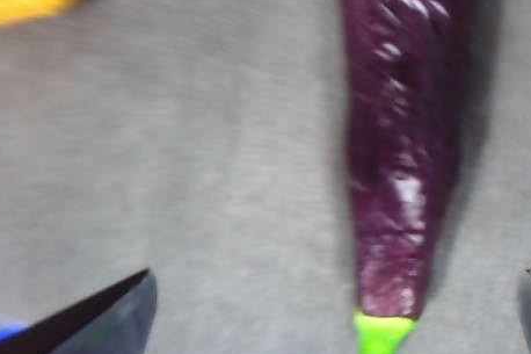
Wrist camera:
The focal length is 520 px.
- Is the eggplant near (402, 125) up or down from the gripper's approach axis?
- up
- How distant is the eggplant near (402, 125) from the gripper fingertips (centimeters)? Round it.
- 5 centimeters
